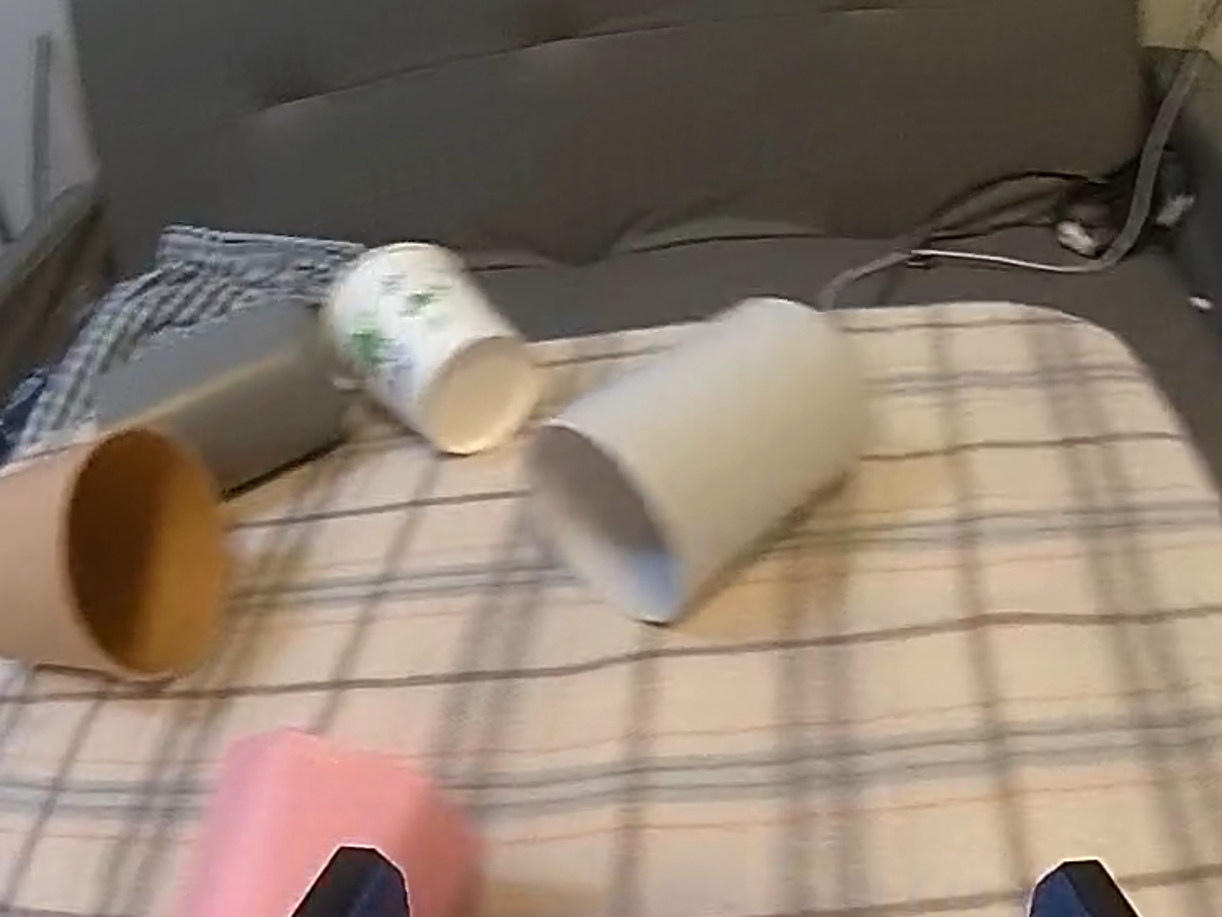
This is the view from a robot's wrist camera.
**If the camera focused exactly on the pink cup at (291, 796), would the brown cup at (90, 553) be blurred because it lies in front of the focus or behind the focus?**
behind the focus

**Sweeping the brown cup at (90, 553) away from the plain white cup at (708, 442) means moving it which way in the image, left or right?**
left

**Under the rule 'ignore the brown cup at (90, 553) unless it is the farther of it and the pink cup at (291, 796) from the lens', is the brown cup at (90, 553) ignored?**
no

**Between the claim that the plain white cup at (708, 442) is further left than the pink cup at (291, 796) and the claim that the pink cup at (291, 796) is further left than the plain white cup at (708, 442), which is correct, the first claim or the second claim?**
the second claim

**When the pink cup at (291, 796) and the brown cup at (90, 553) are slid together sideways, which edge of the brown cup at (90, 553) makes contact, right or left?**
right

